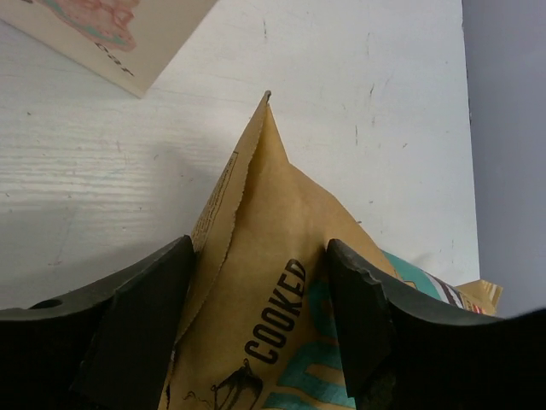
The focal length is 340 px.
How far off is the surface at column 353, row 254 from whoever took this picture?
approximately 12.2 cm

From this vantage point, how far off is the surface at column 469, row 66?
approximately 41.1 cm

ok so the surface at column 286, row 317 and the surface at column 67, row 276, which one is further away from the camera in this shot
the surface at column 67, row 276

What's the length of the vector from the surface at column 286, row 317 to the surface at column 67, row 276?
approximately 10.6 cm

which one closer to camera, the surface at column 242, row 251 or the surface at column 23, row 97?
the surface at column 242, row 251

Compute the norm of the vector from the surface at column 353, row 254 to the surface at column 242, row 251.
approximately 4.1 cm

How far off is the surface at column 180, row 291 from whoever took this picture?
approximately 12.9 cm

